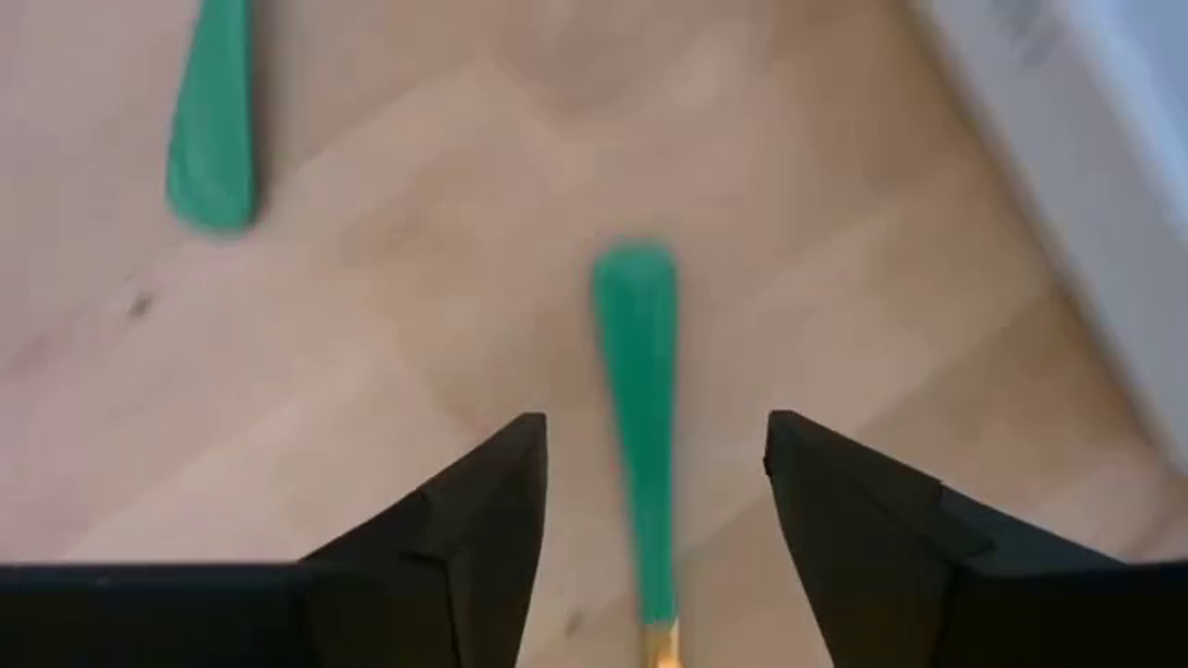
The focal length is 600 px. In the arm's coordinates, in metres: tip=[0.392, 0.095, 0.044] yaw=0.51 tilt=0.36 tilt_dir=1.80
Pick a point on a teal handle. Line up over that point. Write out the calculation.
Teal handle: pixel (637, 268)
Spot straight below the gripper: (623, 415)
Gap right in the picture ≈ 0.004 m
Gap up in the picture ≈ 0.037 m
Picture right, in the arm's axes = (cos(yaw), sin(yaw)) = (cos(0.51), sin(0.51)) = (0.873, 0.488)
Picture up, in the arm's axes = (-sin(yaw), cos(yaw)) = (-0.488, 0.873)
Move = gap right * picture right + gap up * picture up = 0.004 * (0.873, 0.488) + 0.037 * (-0.488, 0.873) = (-0.015, 0.034) m
New position = tip + move = (0.392, 0.095) + (-0.015, 0.034) = (0.377, 0.129) m
Length of the move = sqrt((-0.015)^2 + 0.034^2) = 0.037 m
Lined up before the move (within 0.02 m)? 0.037 >= 0.02, so no
